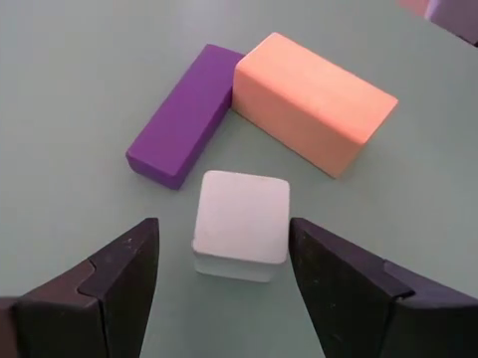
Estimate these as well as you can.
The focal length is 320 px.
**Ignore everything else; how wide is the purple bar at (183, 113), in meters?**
0.026 meters

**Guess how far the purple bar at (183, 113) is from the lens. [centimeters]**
14.1 centimeters

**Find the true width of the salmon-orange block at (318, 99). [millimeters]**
37 millimeters

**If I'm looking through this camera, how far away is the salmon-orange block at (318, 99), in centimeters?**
12.4 centimeters

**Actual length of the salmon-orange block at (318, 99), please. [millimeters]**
58 millimeters

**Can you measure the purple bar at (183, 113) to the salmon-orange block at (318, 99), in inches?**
2.2 inches

